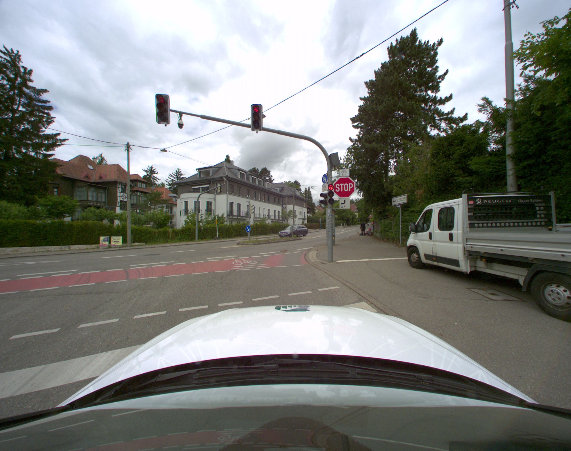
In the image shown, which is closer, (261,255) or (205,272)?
(205,272)

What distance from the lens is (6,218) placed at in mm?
21065

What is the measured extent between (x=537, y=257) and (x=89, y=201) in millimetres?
54293

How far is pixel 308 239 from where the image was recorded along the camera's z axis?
21669 millimetres

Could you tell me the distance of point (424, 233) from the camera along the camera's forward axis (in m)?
6.80

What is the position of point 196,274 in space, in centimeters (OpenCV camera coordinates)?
(-292, 157, 671)

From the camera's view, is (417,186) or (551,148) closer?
(551,148)

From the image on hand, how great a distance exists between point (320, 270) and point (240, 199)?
111ft

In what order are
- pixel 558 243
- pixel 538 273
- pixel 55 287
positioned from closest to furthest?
pixel 558 243 < pixel 538 273 < pixel 55 287

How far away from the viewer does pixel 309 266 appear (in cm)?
803

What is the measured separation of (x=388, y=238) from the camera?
54.6ft

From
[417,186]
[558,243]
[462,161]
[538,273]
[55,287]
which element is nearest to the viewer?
[558,243]

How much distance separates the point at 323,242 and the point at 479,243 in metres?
13.6

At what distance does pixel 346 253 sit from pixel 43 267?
13.5 m

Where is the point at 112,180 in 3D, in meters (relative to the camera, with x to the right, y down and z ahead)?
(-34.00, -8.29, 41.09)

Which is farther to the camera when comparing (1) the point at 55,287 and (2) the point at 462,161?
(2) the point at 462,161

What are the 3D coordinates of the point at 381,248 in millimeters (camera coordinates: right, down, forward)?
(5488, 1401, 12723)

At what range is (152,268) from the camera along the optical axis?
792cm

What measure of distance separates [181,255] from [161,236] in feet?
47.2

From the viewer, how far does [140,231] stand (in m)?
22.4

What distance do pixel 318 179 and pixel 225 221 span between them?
26648 millimetres

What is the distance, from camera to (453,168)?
343 inches

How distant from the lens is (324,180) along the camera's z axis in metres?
9.32
